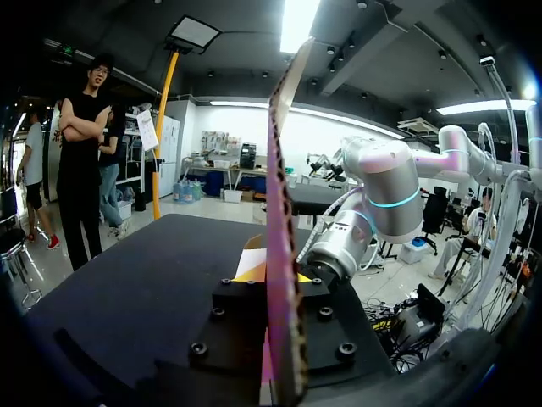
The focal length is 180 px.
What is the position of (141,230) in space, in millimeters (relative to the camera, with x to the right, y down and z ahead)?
(-471, 113, 513)

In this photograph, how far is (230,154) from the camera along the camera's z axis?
4.680 m

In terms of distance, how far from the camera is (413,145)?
14.870 feet

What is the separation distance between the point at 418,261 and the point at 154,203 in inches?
120.70

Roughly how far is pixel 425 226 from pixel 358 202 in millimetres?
3079

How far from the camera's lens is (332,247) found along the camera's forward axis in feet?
0.931

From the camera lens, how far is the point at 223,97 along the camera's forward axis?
4.039 meters

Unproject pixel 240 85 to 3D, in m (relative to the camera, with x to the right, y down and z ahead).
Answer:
(-0.825, -2.979, 3.964)

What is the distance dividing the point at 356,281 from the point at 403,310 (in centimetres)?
82.0

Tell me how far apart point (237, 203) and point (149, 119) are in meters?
3.237

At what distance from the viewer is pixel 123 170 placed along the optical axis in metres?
2.245

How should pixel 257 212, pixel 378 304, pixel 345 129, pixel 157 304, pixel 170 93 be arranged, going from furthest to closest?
pixel 345 129
pixel 170 93
pixel 257 212
pixel 378 304
pixel 157 304

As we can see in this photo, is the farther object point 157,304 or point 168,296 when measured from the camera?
point 168,296

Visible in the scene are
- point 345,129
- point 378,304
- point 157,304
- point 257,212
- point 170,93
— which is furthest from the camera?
point 345,129

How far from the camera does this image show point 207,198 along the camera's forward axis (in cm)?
404.2

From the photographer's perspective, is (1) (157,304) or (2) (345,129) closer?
(1) (157,304)

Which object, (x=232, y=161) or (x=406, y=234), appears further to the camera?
(x=232, y=161)

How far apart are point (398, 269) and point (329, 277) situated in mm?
2187

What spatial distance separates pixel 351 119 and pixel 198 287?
5.422 m

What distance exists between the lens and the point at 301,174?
464.6cm

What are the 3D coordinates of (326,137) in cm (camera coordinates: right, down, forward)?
(153.7, -173.9, 472.8)

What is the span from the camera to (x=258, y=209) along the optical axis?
2580 millimetres

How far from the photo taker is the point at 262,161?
4684 millimetres
